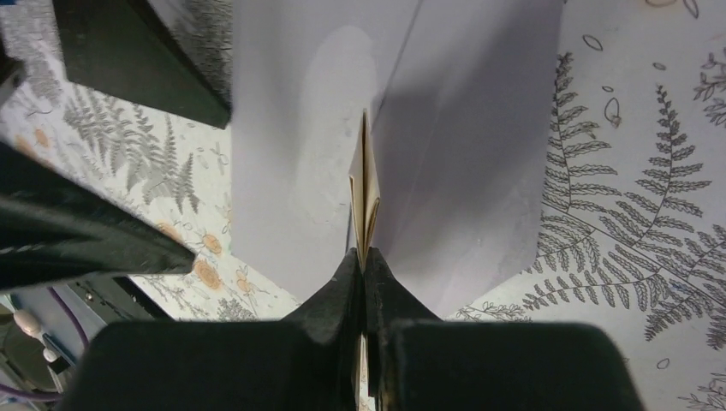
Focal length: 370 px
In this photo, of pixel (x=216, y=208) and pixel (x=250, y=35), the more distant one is pixel (x=216, y=208).
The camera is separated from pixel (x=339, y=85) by 6.4 in.
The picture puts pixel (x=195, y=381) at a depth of 1.2 in.
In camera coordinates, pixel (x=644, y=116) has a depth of 4.5 in.
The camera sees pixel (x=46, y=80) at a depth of 11.4 in.
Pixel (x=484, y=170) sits 5.8 in from the camera.
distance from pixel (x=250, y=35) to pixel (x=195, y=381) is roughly 7.0 in
